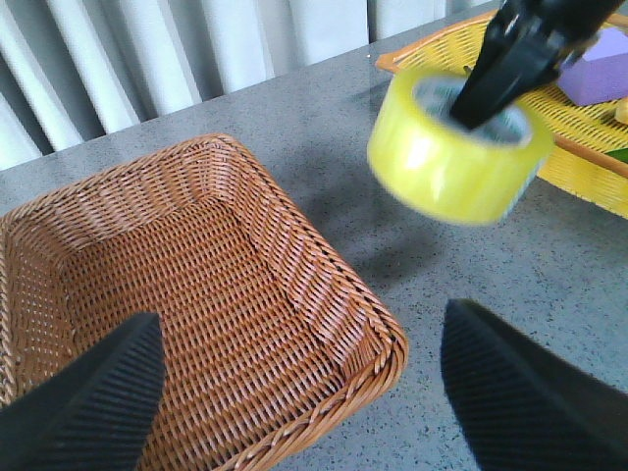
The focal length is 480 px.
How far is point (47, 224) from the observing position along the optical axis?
462 mm

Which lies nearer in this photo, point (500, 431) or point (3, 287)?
point (500, 431)

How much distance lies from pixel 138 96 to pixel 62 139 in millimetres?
119

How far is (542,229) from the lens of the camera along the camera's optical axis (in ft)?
1.434

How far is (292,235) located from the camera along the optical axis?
393mm

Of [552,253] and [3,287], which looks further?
[552,253]

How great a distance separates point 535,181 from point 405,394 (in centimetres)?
26.9

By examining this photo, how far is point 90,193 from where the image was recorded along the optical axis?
1.544 feet

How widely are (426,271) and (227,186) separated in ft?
0.720

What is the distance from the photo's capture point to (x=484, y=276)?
0.408m

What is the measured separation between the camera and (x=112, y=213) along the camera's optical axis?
0.484 meters

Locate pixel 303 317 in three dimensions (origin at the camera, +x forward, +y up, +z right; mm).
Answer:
(380, -82, -8)

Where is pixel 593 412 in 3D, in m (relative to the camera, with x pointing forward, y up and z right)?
(0.067, -0.028, 0.039)

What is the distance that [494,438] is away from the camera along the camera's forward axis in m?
0.087

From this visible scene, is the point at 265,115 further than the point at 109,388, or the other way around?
the point at 265,115

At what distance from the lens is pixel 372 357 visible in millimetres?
311

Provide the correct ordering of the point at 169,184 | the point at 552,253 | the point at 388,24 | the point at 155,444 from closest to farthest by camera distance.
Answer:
the point at 155,444
the point at 552,253
the point at 169,184
the point at 388,24

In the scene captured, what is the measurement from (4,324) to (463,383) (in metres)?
0.357

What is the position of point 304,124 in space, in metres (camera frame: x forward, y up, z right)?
(0.630, 0.117, -0.013)

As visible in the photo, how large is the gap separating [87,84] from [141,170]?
242mm

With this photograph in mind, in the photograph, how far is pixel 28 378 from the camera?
32.6 centimetres

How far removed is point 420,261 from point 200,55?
0.460 meters

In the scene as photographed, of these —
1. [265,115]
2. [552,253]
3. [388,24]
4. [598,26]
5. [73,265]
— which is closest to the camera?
[598,26]
